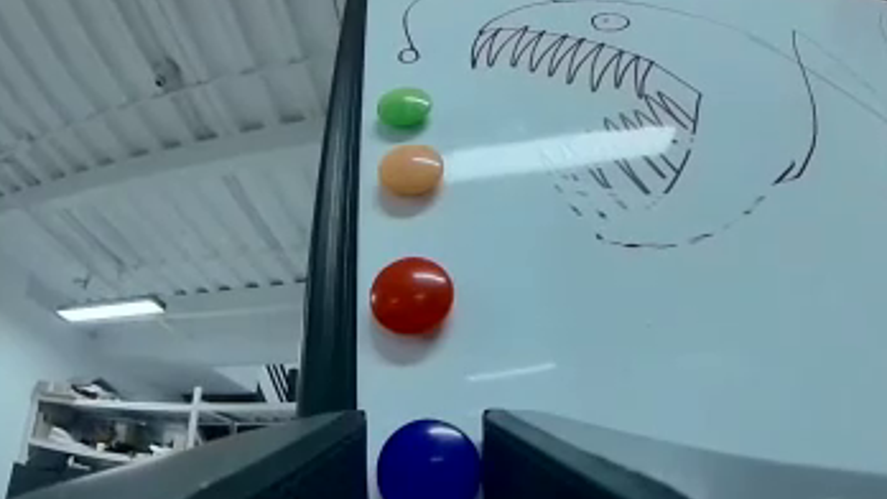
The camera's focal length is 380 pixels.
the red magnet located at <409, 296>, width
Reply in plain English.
In reality, the red magnet located at <409, 296> is 2.8 cm wide.
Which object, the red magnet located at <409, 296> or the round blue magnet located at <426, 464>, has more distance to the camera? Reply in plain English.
Of the two, the red magnet located at <409, 296> and the round blue magnet located at <426, 464>, the farther is the red magnet.
